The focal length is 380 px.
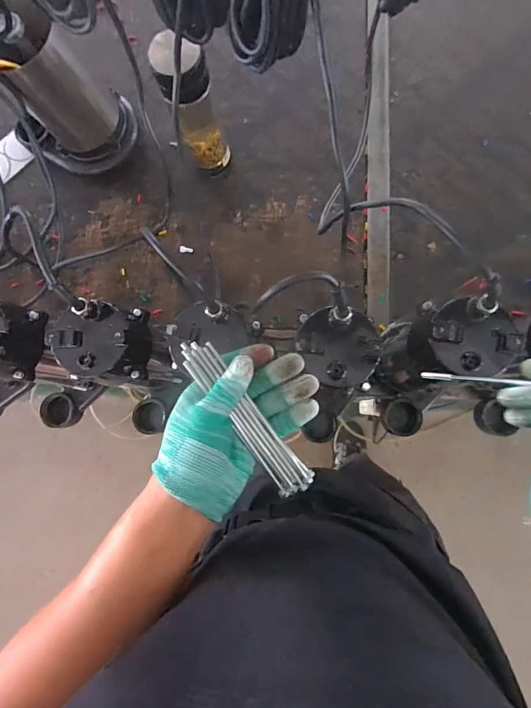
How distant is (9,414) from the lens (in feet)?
5.197

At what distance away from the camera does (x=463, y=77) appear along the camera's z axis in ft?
2.177

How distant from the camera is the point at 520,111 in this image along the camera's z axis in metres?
0.640

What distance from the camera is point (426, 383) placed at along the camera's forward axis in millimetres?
552

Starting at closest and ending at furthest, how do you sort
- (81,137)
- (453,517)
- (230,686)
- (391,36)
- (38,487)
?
(230,686), (81,137), (391,36), (453,517), (38,487)

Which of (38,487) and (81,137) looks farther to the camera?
(38,487)

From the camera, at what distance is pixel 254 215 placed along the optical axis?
0.649 metres

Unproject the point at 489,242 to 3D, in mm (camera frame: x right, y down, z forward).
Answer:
(372, -185, 623)

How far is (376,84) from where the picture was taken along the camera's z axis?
0.658m

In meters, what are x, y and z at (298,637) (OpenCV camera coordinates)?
(0.020, 0.172, 0.228)

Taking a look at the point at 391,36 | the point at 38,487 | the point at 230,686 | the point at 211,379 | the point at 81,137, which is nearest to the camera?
the point at 230,686

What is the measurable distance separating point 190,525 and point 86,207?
0.605 meters

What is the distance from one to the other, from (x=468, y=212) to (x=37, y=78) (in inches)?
26.31

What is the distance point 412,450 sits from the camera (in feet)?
4.293

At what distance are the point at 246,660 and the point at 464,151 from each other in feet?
2.467

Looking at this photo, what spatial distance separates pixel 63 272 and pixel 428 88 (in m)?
0.724

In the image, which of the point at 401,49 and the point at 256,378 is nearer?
the point at 256,378

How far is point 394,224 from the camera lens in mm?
630

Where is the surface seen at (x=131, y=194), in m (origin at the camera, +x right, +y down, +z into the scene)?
(-0.241, -0.287, 0.674)

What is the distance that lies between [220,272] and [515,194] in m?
0.494

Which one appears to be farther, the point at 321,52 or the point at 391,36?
the point at 391,36

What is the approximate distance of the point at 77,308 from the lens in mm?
383

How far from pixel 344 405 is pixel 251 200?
0.382 m
